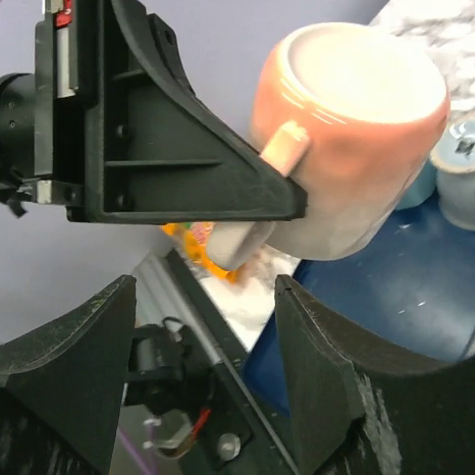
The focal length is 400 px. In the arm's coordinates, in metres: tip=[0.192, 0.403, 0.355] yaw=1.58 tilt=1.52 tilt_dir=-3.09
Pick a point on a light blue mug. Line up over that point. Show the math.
Light blue mug: pixel (423, 187)
Spot straight below the gripper: (418, 427)
Offset right in the picture ≈ 0.081 m
Offset up in the picture ≈ 0.236 m
Picture right, in the arm's axes = (cos(yaw), sin(yaw)) = (cos(1.58), sin(1.58)) = (-0.009, 1.000)
Picture up, in the arm's axes = (-sin(yaw), cos(yaw)) = (-1.000, -0.009)
Move = offset right × picture right + offset up × picture up = 0.081 × (-0.009, 1.000) + 0.236 × (-1.000, -0.009) = (-0.237, 0.079) m
Goal = tip + move = (0.192, 0.403) + (-0.237, 0.079) = (-0.045, 0.482) m
Length of the move = √((-0.237)² + 0.079²) = 0.250 m
Lined up before moving (within 0.02 m)? 0.250 ≥ 0.02, so no
